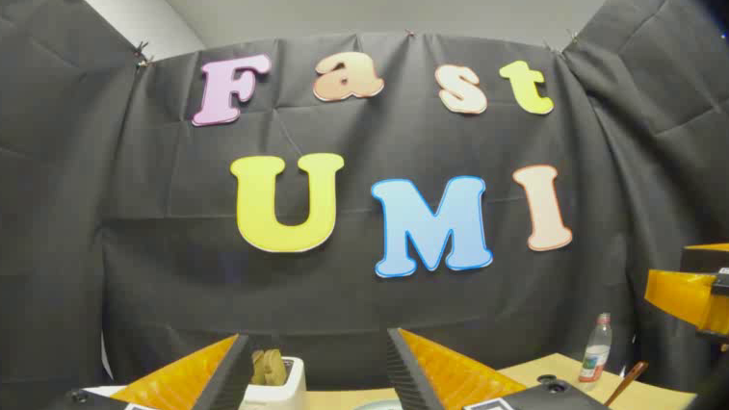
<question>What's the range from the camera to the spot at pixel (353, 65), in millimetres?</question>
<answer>1053</answer>
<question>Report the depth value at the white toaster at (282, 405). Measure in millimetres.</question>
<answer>446</answer>
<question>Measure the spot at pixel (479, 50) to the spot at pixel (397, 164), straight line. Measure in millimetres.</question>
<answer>683</answer>
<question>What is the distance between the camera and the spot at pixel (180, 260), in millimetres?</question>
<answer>848</answer>
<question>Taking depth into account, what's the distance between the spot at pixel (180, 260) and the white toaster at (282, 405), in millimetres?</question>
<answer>646</answer>
